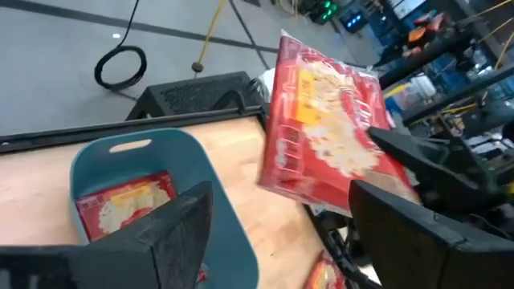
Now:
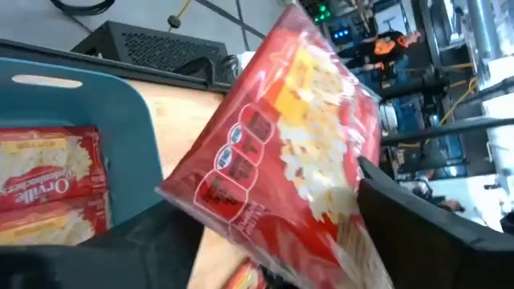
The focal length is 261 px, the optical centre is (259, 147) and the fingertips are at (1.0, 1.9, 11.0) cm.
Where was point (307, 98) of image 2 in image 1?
[316, 104]
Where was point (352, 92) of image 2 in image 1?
[350, 82]
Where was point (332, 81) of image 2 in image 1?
[330, 82]
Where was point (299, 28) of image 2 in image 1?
[295, 54]
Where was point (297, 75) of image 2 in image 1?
[304, 91]
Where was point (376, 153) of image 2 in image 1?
[382, 120]
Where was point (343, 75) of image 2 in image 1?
[340, 71]
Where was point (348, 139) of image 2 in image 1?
[354, 119]
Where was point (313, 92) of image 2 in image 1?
[319, 97]
